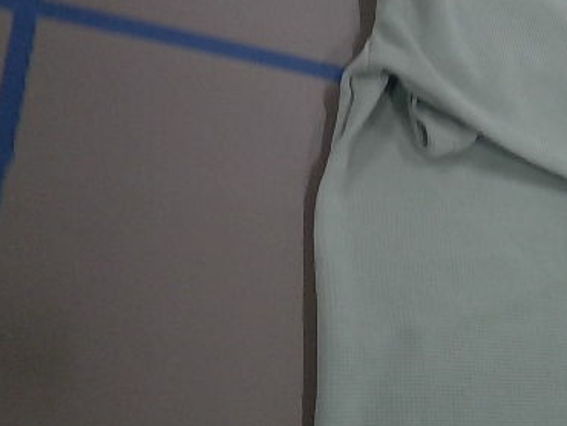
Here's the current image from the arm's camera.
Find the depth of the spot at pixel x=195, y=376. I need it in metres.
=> 0.294 metres
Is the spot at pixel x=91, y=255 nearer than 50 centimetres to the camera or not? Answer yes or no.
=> yes
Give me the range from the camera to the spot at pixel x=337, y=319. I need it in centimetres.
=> 32.1 centimetres
